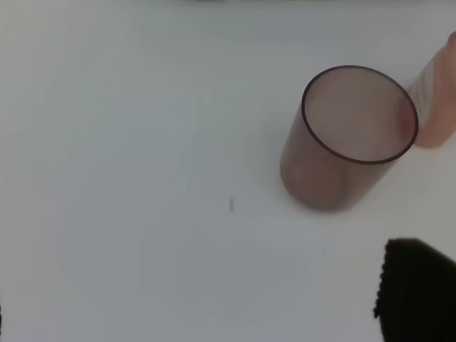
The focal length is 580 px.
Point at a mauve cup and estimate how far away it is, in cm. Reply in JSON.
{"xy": [355, 125], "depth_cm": 40.7}
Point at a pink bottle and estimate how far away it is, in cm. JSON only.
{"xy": [441, 92], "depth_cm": 42.5}
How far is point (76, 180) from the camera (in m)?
0.444
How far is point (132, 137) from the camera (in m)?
0.466
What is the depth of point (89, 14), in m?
0.536
